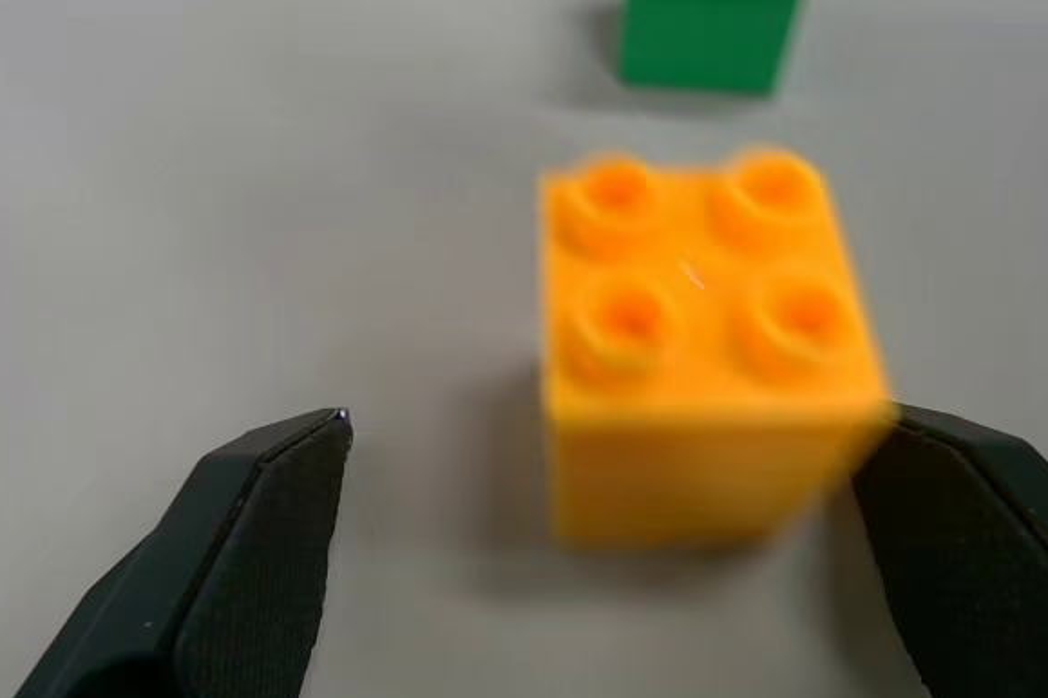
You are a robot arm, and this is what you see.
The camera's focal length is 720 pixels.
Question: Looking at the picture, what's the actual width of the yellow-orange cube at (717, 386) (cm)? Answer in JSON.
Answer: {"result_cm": 3.2}

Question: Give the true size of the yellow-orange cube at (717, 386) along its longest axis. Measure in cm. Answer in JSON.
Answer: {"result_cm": 4.6}

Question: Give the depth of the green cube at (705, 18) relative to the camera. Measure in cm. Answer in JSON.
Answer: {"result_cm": 12.4}

